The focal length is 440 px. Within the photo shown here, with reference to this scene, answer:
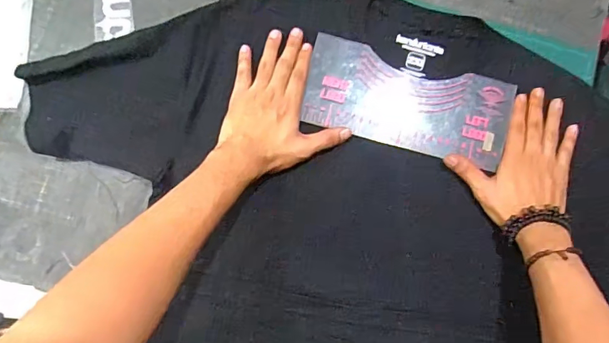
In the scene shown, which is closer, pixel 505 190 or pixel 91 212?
pixel 505 190

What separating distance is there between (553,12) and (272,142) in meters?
0.415

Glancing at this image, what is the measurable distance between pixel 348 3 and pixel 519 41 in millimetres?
229

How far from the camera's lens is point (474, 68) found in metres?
0.544

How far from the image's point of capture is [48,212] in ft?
1.863

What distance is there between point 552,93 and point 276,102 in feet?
1.133

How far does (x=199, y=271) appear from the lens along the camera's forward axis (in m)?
0.534

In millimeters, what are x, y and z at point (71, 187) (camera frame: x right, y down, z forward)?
(-279, 20, 571)

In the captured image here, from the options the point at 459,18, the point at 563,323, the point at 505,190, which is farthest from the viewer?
the point at 459,18

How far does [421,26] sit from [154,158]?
37.1cm

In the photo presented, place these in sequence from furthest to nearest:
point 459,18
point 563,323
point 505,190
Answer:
1. point 459,18
2. point 505,190
3. point 563,323

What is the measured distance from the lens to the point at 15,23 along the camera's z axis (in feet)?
1.982

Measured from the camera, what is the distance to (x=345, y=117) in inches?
21.53

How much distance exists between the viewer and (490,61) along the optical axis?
0.542 meters

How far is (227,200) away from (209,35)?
0.232 meters

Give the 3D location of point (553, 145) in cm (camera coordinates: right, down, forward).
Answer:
(30.4, -3.2, 51.3)

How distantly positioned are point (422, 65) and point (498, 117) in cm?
11.6

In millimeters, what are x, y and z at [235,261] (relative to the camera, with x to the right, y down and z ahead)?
(-82, 109, 547)

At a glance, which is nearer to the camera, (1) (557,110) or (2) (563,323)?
(2) (563,323)

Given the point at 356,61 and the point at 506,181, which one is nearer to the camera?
the point at 506,181

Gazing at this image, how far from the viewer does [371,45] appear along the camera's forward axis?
567 mm

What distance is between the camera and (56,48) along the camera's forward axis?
0.596 m

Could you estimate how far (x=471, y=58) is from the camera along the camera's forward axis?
0.545 metres
